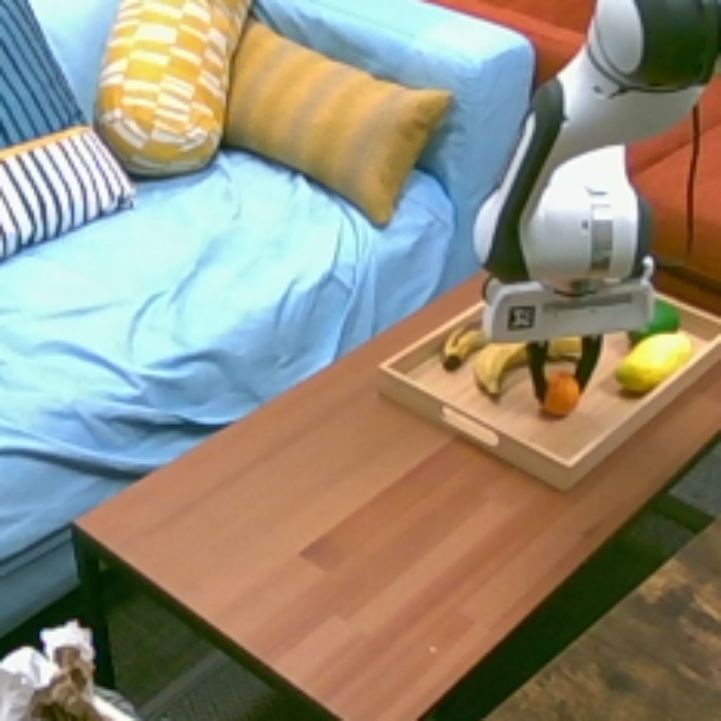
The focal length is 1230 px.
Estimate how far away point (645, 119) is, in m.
1.08
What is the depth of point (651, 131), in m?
1.10
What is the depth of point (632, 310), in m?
1.44
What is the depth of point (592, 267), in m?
1.26
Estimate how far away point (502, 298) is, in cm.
140.1
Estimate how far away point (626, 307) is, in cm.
143.4
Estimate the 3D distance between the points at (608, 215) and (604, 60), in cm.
20.9
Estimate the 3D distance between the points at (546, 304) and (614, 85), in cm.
38.5
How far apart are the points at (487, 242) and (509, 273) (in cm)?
4.1
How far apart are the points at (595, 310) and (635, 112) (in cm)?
38.6
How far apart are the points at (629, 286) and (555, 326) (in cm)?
9.5
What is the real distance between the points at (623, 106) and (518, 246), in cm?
19.6
